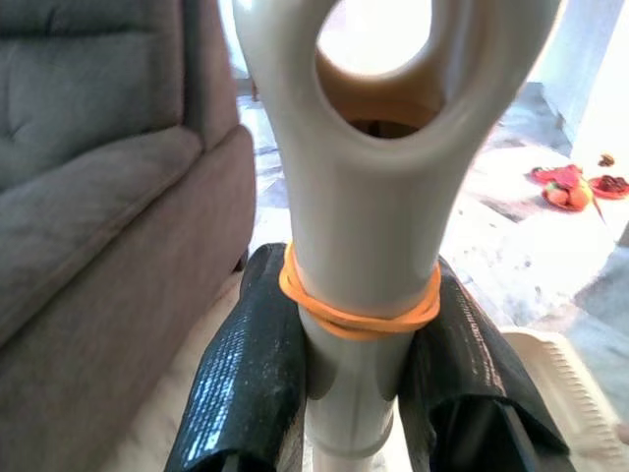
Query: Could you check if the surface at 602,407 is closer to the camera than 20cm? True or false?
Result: false
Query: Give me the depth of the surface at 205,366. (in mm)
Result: It's 67mm away.
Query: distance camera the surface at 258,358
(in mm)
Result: It's about 61mm away.
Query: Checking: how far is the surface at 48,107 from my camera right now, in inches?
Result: I'd say 32.8in.
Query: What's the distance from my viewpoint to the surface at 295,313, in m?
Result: I'd estimate 0.070m.
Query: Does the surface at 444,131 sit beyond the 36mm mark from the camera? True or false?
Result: true
